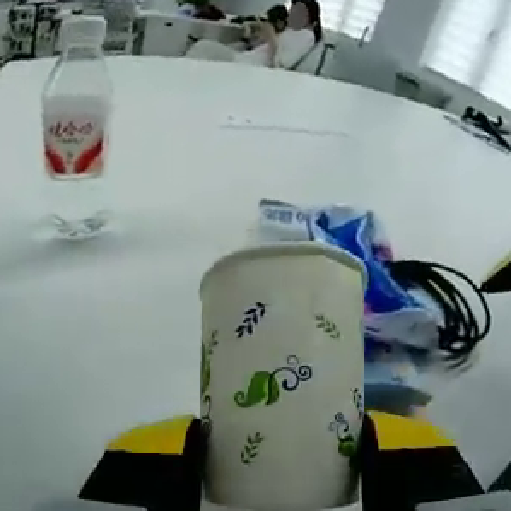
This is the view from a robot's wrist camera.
I'm curious how wide the white paper cup is. [inches] No need to be exact. Number only. Answer: 2
Straight-line distance, the white paper cup @ (282, 378) to the white table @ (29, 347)? [inches] No need to be exact. Number only. Answer: 7
If I'm looking through this camera, how far away is the white paper cup? [inches] No need to be exact. Number only. Answer: 4
